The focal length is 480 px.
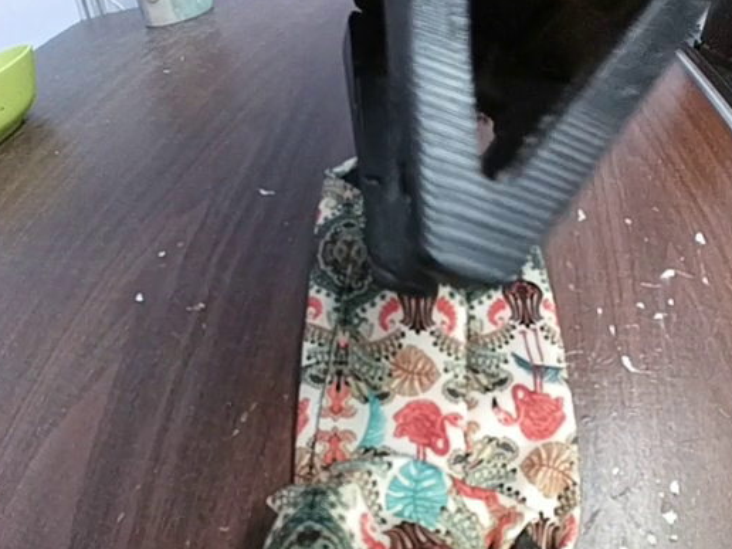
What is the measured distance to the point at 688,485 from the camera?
9.7cm

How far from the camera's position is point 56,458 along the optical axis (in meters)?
0.115

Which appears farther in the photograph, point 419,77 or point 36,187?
point 36,187

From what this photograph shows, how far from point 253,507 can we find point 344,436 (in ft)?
0.097

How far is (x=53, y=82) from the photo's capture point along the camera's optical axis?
13.71 inches

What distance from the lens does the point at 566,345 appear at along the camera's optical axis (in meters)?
0.132

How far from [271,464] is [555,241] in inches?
4.77

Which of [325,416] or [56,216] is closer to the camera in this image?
[325,416]

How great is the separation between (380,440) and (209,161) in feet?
0.527

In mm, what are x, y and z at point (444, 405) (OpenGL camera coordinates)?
(19, -32, -115)

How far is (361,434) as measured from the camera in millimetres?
110

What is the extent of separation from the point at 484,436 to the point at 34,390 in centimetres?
14.3

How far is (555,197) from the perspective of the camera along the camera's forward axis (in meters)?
0.063

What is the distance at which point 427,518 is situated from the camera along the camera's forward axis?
0.078m

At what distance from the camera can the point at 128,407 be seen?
0.127 metres

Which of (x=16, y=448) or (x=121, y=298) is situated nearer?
(x=16, y=448)

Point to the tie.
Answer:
[431, 434]

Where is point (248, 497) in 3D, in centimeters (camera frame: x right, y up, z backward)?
(-3.0, -5.5, -10.8)

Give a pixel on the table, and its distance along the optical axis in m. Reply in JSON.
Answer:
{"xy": [107, 307], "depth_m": 0.155}
